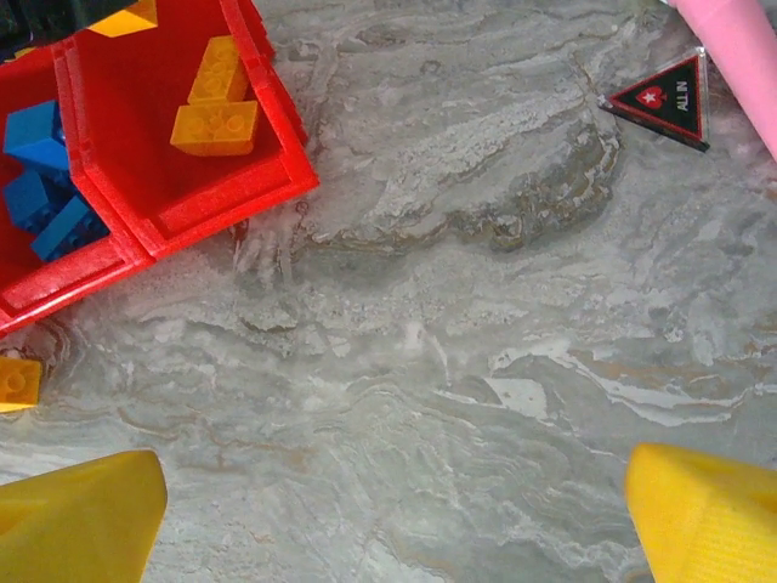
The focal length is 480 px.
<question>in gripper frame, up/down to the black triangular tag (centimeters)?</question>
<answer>up: 5.4 cm</answer>
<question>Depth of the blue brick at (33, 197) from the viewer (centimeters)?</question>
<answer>34.2 cm</answer>
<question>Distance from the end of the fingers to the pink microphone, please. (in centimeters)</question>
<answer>31.2 cm</answer>
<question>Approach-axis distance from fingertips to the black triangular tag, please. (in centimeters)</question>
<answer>23.3 cm</answer>
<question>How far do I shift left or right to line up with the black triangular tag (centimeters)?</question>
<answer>right: 16.7 cm</answer>
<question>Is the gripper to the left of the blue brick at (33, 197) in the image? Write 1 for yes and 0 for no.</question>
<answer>0</answer>
